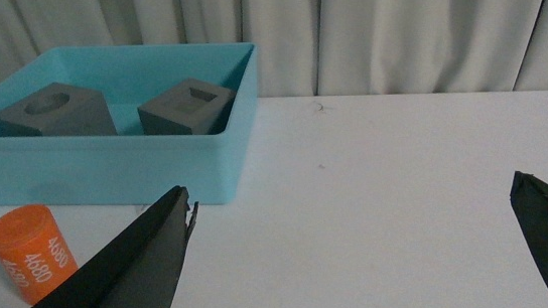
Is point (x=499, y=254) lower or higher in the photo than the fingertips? lower
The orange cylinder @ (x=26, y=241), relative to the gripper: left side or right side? left
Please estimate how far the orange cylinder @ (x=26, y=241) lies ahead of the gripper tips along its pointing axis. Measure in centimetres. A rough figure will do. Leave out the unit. 14
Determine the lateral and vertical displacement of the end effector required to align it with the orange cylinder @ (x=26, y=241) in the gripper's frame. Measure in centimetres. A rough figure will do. 23 left, then 19 down
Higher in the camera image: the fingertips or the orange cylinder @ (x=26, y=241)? the fingertips
